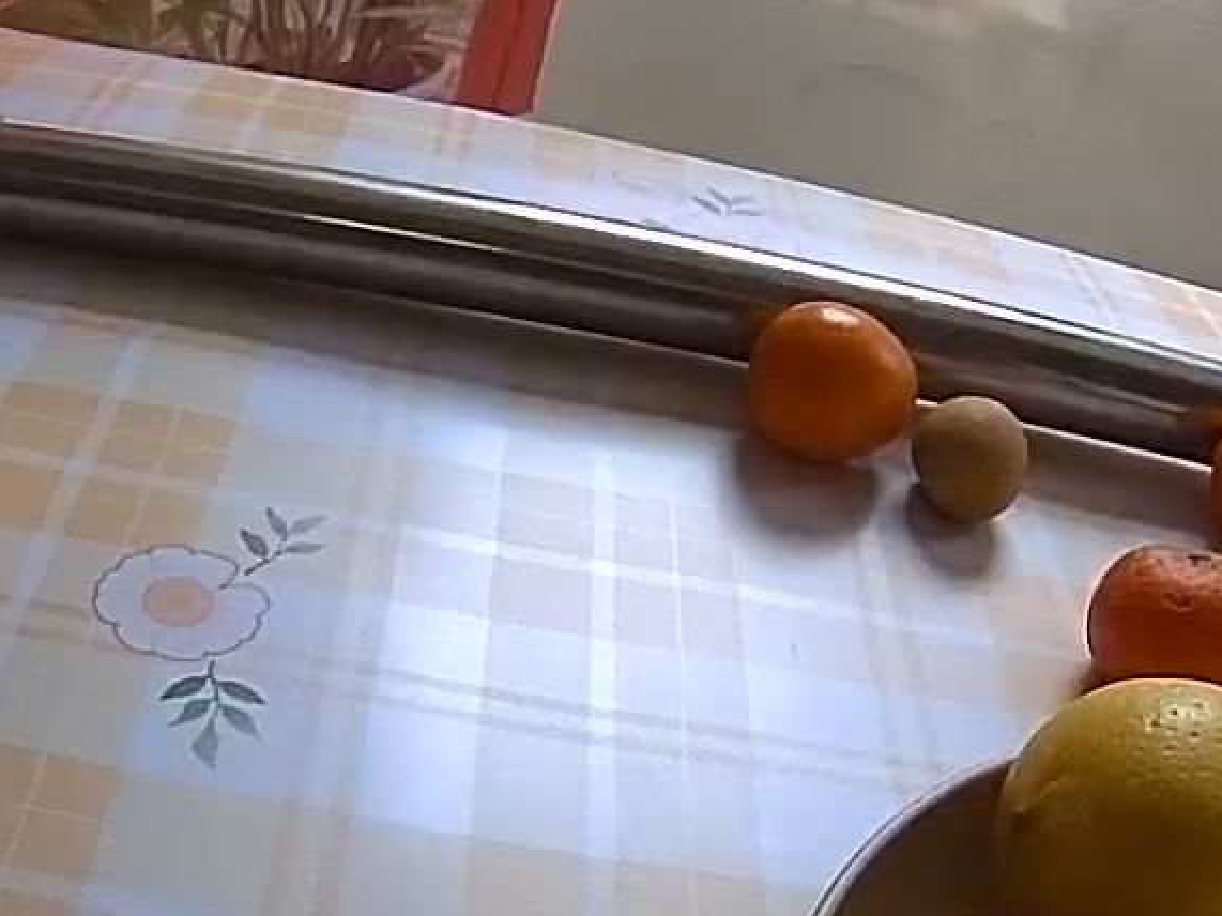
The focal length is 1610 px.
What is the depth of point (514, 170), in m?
0.458
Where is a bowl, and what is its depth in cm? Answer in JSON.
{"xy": [929, 867], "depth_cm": 23.2}
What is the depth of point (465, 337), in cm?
37.3
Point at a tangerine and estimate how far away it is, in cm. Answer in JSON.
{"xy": [835, 384], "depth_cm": 34.4}
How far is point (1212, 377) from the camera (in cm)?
38.3
